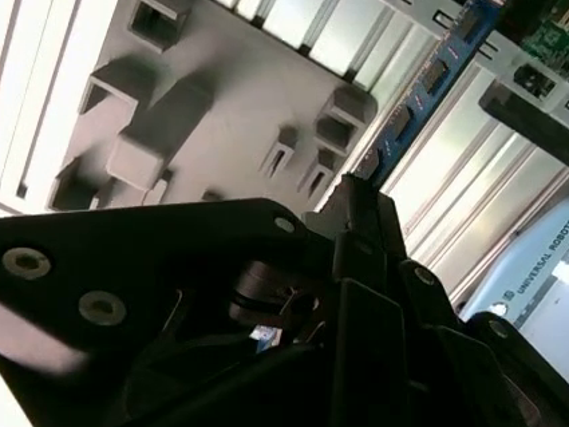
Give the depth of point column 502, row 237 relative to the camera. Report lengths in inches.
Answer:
18
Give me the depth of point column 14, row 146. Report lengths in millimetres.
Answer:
476
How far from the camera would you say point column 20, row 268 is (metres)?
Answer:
0.08
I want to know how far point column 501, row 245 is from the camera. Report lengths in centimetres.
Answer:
47
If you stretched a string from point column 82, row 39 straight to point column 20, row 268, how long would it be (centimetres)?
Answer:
39
